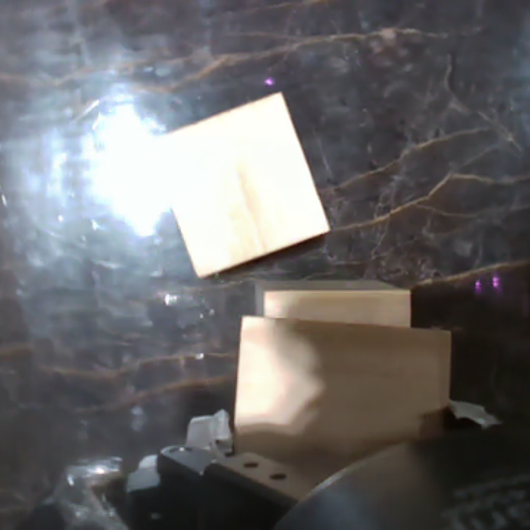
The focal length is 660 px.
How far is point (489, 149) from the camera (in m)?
0.328
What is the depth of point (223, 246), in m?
0.273
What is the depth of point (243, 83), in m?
0.326
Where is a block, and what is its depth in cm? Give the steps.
Pixel: (245, 198)
Edge pixels: (215, 117), (264, 254)
Apparent size = √((264 - 215)² + (254 - 117)²) = 145 px
Actual size ≈ 5.9 cm
Depth = focal length · actual size / apparent size = 660 · 5.9 / 145 = 26.9 cm
